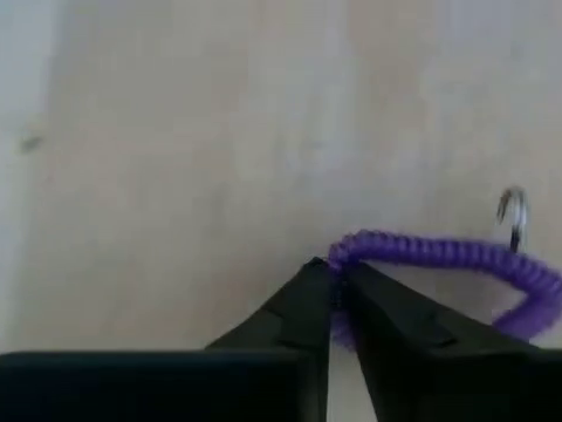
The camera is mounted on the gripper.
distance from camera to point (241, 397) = 3.8 cm
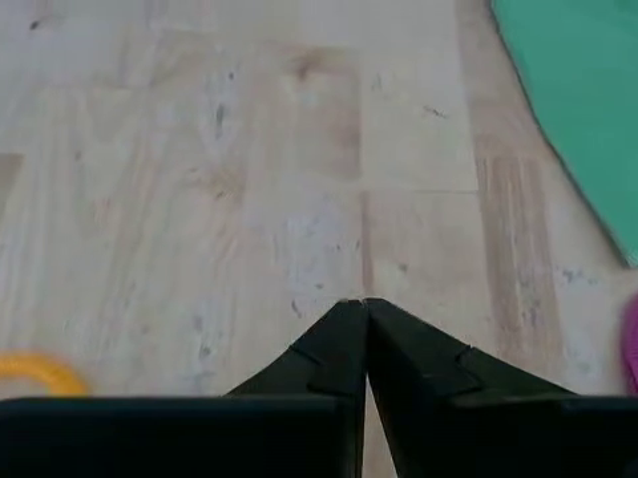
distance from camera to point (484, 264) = 16.2 cm
